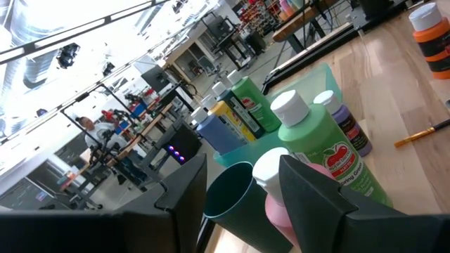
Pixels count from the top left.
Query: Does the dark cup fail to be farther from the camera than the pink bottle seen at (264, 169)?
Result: no
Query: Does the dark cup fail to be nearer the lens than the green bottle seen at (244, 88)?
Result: no
